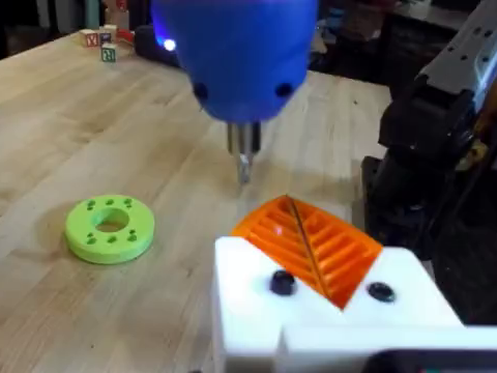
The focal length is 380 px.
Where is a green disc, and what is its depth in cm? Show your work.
Location: (110, 226)
Endpoints: (65, 229), (153, 229)
Size in pixels = 153 - 65 = 88 px
Real size ≈ 8.5 cm
Depth = focal length * real size / size in pixels = 380 * 8.5 / 88 = 36.7 cm
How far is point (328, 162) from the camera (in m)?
0.57
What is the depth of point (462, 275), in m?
1.43
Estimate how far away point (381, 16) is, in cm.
165.4
